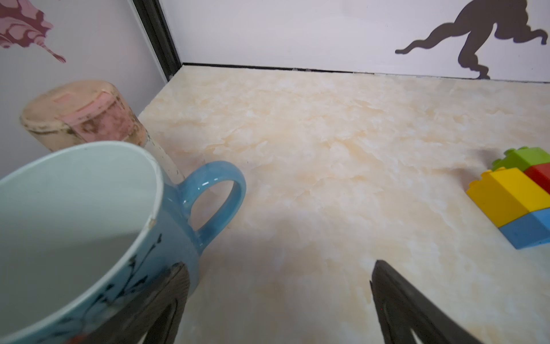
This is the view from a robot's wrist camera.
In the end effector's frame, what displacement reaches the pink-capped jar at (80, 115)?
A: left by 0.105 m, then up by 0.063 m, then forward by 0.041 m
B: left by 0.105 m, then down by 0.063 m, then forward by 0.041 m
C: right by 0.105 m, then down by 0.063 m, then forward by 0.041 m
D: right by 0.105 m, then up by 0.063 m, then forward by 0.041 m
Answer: A
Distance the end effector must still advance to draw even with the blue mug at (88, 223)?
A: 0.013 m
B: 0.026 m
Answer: B
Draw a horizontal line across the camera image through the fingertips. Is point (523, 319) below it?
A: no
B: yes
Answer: B
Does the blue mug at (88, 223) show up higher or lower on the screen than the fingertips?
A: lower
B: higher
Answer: B
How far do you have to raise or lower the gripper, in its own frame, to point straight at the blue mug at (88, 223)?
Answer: up by 0.007 m
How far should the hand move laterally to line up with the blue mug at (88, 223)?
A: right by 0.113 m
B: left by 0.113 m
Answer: B
